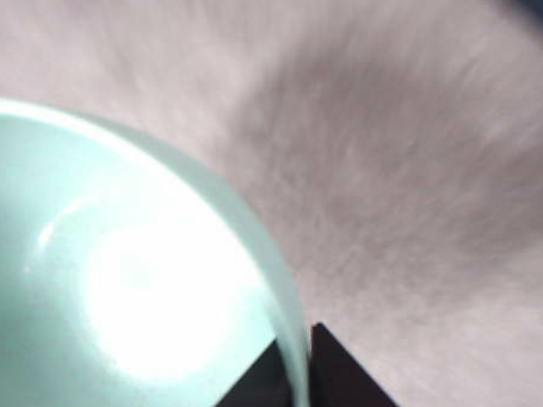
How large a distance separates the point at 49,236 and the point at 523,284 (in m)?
0.168

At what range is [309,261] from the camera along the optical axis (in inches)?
8.80

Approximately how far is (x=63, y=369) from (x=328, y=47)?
147 mm

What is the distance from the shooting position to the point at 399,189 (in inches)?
8.29

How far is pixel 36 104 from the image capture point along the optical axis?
0.334ft

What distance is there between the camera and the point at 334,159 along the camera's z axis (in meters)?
0.216

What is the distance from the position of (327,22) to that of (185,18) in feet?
0.192

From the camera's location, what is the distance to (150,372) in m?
0.164

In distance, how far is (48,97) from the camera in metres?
0.244

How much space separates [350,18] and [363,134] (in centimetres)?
4.4

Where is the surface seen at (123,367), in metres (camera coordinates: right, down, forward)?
(-0.045, 0.050, 0.165)

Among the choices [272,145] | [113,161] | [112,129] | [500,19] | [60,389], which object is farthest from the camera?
[272,145]

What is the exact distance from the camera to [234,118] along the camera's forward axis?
22.4 centimetres

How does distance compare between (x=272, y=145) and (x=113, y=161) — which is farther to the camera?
(x=272, y=145)

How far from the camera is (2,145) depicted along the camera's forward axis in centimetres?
12.7

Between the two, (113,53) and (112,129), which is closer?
(112,129)

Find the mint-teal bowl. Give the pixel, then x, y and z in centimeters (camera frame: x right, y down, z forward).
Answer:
[67, 310], at (-6.1, 3.2, 16.5)

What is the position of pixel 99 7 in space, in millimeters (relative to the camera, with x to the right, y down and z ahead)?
(-72, -82, 233)
